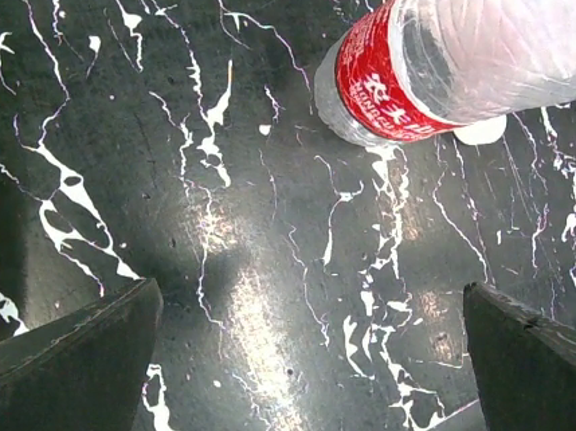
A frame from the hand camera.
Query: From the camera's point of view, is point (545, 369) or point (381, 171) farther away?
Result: point (381, 171)
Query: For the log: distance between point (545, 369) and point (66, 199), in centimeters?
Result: About 21.7 cm apart.
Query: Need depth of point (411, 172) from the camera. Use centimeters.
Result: That's 30.5 cm.
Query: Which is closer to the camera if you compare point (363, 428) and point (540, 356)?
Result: Pretty sure it's point (540, 356).
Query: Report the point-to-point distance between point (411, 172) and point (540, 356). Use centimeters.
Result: About 21.6 cm, straight-line.
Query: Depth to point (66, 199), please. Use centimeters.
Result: That's 24.6 cm.
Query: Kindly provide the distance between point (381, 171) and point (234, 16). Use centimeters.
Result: Close to 11.5 cm.
